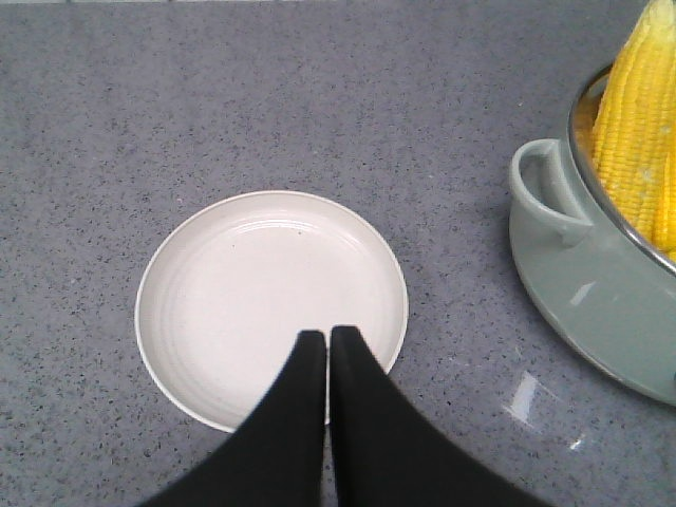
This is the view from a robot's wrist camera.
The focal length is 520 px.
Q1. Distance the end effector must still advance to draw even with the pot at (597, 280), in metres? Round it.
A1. 0.19 metres

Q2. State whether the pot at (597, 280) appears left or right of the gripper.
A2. right

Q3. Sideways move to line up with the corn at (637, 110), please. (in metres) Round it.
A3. 0.21 metres to the right

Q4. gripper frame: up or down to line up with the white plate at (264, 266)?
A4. down

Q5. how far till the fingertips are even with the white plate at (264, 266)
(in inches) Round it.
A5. 11 inches

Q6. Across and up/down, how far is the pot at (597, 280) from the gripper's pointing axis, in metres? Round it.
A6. 0.17 metres to the right and 0.07 metres down

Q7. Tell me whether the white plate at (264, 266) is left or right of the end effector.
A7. left

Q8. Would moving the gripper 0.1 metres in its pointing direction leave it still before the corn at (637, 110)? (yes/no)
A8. yes

